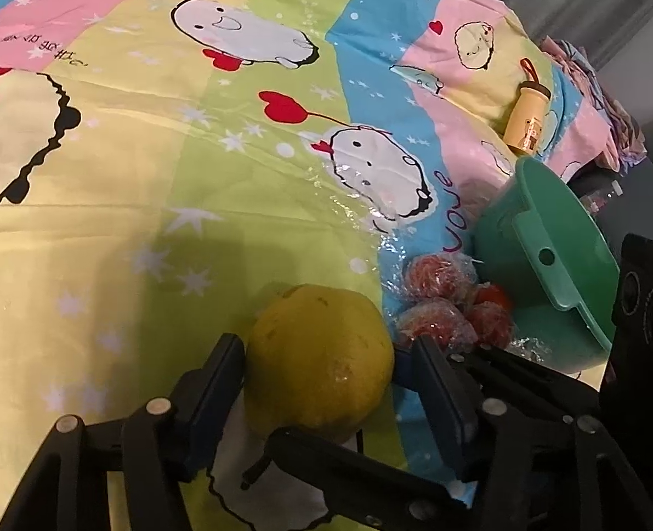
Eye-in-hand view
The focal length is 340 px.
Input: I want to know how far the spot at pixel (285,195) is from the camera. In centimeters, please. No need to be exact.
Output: 19 cm
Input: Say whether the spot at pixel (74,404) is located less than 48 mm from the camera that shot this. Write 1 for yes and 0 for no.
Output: 0
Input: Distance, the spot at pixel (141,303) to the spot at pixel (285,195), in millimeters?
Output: 103 mm
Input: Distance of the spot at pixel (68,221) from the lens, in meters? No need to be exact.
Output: 0.12 m
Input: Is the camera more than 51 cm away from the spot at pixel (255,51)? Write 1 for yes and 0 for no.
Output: 0
